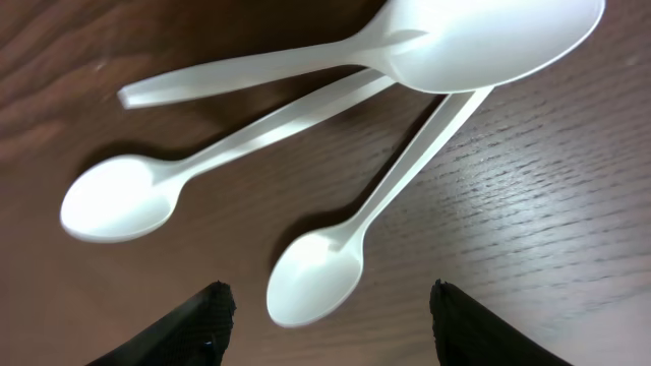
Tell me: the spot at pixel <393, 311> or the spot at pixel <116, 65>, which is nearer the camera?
The spot at pixel <116, 65>

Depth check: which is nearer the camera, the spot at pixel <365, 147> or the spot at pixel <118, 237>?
The spot at pixel <365, 147>

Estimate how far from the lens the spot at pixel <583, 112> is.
115 mm

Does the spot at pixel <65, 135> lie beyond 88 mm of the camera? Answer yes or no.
Yes

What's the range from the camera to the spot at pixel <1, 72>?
143 mm

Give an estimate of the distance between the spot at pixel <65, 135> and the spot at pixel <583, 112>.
216 mm

